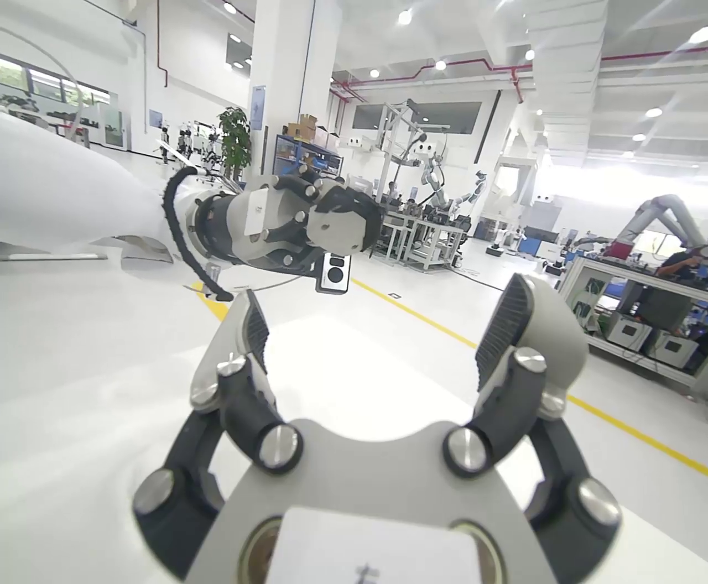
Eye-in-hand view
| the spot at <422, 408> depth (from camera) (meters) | 0.43 |
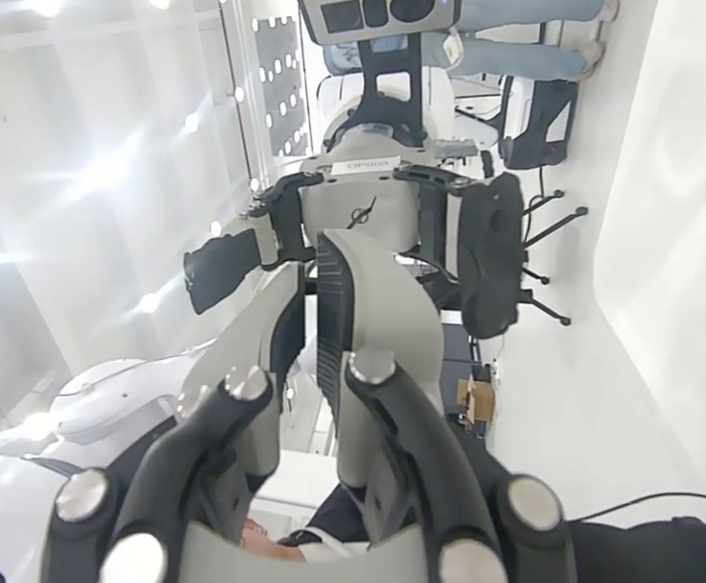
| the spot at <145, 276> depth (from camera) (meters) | 4.73 |
